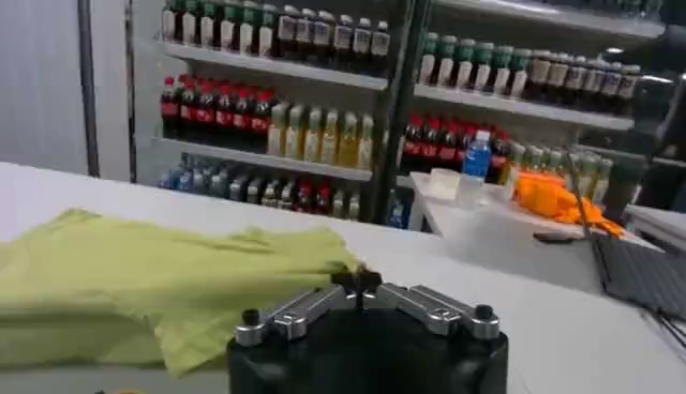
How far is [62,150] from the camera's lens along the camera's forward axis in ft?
6.710

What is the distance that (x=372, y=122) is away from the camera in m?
1.397

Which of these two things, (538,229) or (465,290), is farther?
(538,229)

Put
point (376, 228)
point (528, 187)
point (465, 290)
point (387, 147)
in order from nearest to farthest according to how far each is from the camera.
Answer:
point (465, 290)
point (376, 228)
point (528, 187)
point (387, 147)

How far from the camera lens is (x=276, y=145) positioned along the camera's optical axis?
4.650ft

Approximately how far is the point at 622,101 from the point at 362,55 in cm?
104.6

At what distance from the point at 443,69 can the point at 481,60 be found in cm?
15.0

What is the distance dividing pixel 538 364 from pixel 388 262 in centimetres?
25.0

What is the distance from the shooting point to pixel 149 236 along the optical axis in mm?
531

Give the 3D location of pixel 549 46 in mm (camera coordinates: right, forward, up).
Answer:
(868, 1509, 675)

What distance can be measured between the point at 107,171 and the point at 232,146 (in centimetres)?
116.1

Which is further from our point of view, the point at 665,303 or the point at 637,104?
the point at 637,104

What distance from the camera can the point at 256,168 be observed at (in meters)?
1.641

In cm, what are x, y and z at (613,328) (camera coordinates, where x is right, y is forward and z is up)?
(38.2, 50.3, -17.8)

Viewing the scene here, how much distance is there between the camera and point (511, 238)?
794 millimetres

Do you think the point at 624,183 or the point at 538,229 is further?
the point at 624,183

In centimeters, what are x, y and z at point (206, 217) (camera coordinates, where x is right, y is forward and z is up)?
(-25.1, 63.1, -2.5)

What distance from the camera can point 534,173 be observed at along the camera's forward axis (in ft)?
3.663

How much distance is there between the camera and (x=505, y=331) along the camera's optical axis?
1.495 ft

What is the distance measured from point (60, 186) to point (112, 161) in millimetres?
1638

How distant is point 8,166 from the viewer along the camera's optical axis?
2.354 feet

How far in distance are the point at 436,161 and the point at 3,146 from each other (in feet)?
8.036

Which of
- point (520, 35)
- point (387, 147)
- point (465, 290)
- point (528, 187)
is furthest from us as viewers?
point (520, 35)
